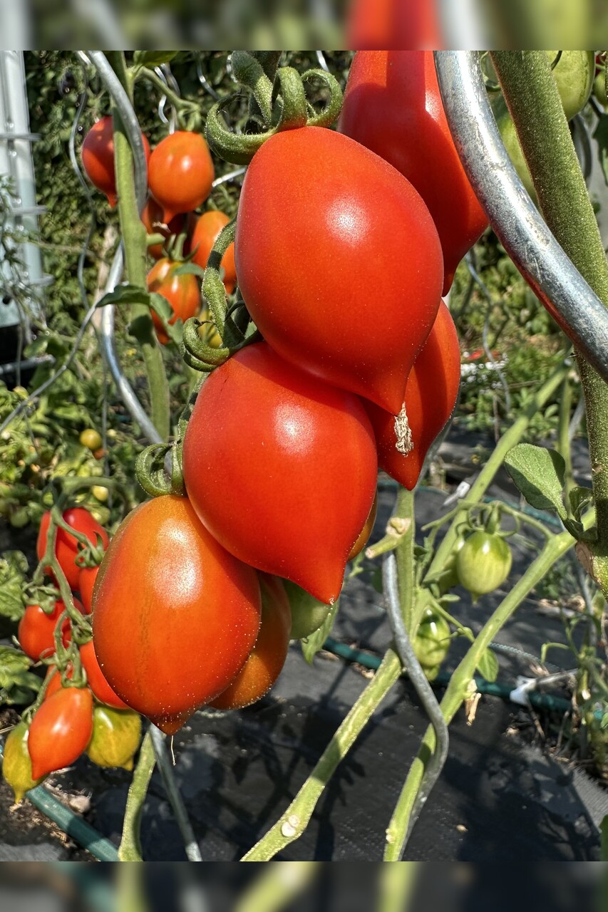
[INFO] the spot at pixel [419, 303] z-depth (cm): 35
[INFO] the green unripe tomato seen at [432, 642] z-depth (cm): 76
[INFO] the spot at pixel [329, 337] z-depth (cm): 35
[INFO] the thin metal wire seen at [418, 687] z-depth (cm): 57
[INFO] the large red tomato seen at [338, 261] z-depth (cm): 35
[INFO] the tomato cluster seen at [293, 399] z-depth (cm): 37
